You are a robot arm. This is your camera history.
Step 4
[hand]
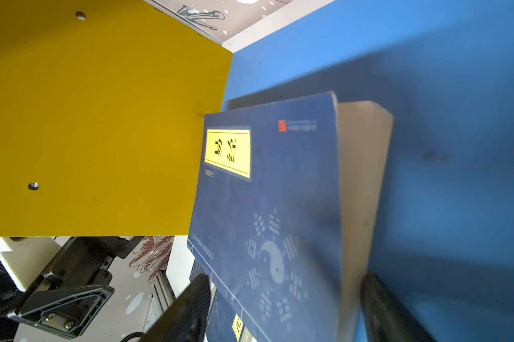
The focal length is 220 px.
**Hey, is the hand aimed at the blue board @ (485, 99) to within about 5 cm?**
No

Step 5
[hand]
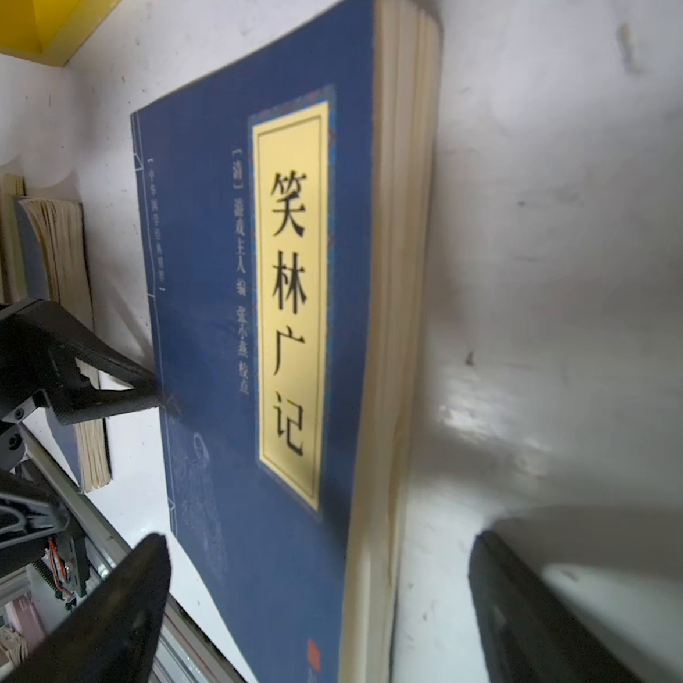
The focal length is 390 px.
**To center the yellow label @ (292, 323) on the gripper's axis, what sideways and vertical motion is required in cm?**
0.6 left / 4.3 up

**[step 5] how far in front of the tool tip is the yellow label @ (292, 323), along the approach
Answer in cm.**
2.9

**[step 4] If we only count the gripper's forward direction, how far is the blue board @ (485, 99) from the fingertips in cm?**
1.7

